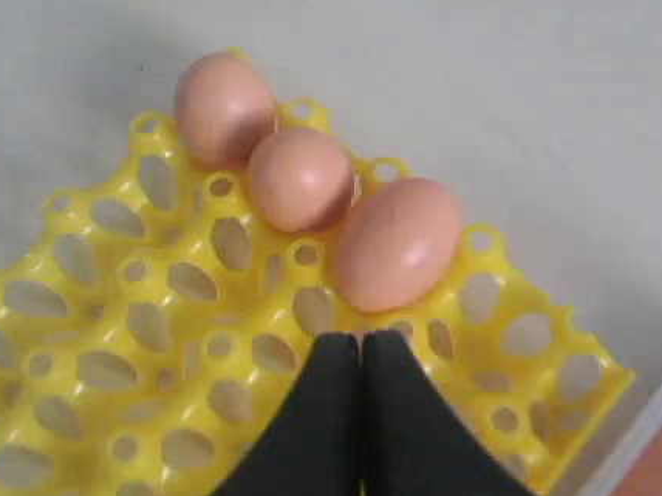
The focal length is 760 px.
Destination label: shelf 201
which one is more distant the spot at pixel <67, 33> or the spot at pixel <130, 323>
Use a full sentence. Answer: Of the spot at pixel <67, 33> and the spot at pixel <130, 323>, the one with the larger depth is the spot at pixel <67, 33>.
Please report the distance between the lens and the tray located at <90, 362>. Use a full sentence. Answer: The tray located at <90, 362> has a depth from the camera of 31.4 cm.
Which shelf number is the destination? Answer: Shelf 201
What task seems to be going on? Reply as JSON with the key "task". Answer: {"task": "handling eggs on an egg tray"}
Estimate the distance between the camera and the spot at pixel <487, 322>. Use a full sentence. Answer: The scene depth at the spot at pixel <487, 322> is 30.8 cm.
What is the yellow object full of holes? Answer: It is a plastic egg tray.
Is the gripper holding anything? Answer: No, the gripper doesn't appear to be holding anything.
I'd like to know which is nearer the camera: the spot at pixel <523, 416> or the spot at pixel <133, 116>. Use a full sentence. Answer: Comparing the spot at pixel <523, 416> and the spot at pixel <133, 116>, the smaller distance from the camera belongs to the spot at pixel <523, 416>.
